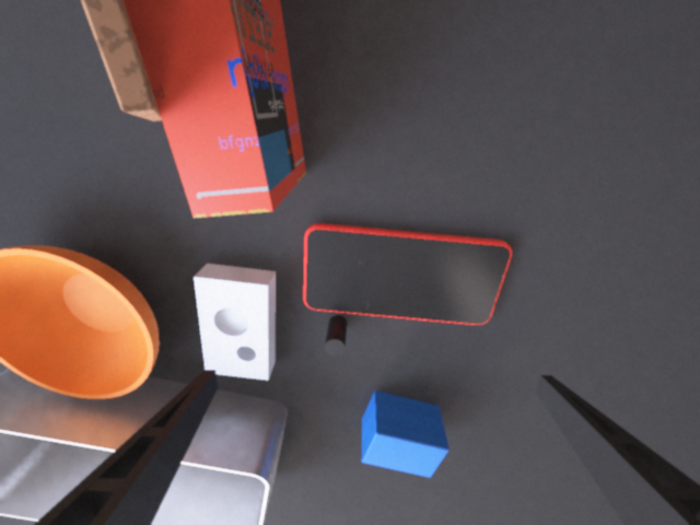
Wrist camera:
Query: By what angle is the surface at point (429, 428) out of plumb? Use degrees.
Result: 0
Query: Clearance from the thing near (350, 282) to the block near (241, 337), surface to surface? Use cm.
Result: 2.3
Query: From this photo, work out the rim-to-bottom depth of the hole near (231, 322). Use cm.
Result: 0.7
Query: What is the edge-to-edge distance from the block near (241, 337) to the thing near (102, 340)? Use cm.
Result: 3.0
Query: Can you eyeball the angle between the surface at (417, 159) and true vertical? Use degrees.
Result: 90
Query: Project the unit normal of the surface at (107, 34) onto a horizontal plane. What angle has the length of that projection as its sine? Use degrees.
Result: 30
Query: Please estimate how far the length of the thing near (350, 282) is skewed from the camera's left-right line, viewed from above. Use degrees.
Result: 5
